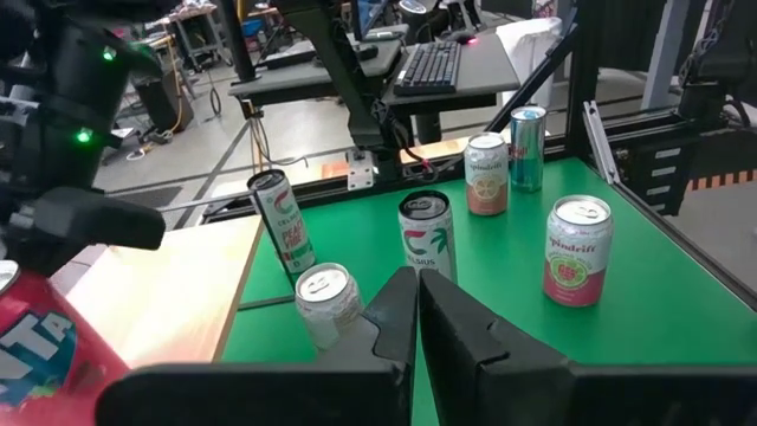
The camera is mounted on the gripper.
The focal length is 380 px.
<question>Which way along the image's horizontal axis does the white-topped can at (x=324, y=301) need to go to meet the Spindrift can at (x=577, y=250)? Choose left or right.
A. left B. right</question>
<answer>B.</answer>
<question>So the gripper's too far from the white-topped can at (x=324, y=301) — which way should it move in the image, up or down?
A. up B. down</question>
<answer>B.</answer>
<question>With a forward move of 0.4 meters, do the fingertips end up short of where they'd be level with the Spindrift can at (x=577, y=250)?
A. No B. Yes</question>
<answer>A.</answer>
